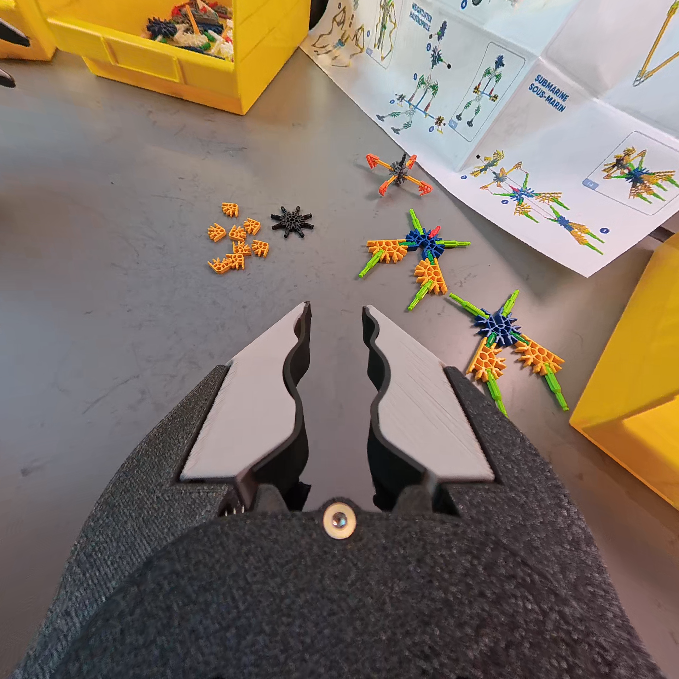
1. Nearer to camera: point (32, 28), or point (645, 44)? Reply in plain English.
Should be point (645, 44).
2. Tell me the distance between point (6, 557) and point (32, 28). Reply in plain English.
~50.0 centimeters
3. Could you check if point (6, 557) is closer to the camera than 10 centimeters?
No
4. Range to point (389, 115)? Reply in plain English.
Close to 37.7 centimeters.
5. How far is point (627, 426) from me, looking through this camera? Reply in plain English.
Depth: 16.0 centimeters.
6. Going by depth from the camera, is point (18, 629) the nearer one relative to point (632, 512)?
Yes
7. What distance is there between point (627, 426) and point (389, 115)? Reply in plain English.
41.9 centimeters
